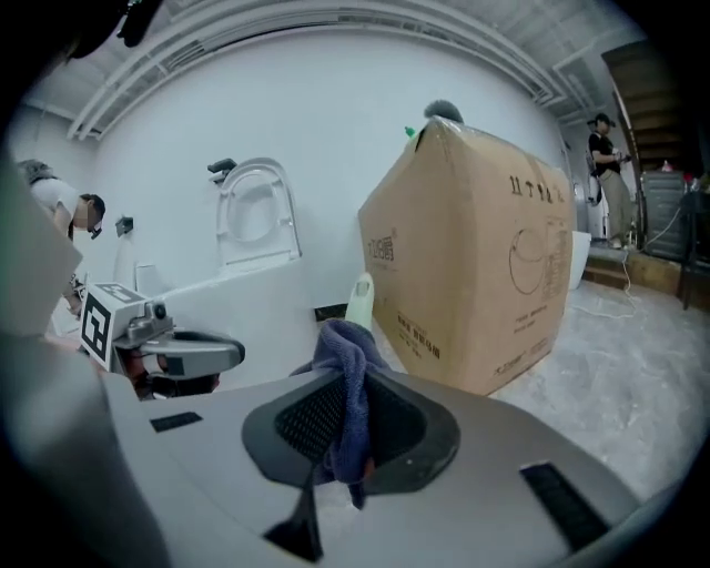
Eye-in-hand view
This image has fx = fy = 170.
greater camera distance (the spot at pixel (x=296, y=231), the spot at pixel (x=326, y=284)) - The spot at pixel (x=326, y=284)
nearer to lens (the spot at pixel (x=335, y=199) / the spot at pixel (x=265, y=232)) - The spot at pixel (x=265, y=232)
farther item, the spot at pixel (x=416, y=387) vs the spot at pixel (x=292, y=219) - The spot at pixel (x=292, y=219)
